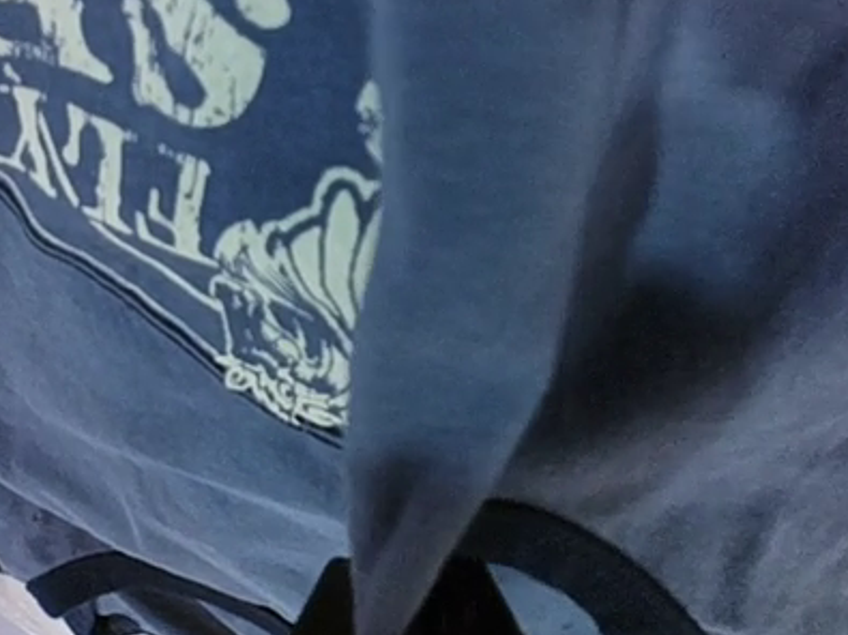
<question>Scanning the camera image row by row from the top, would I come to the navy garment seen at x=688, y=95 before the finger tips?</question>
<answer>Yes.</answer>
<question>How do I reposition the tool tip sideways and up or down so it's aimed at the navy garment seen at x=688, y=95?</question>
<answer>Roughly 2.9 cm to the right and 6.8 cm up.</answer>
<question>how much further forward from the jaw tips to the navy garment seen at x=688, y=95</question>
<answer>Around 0.7 cm forward.</answer>
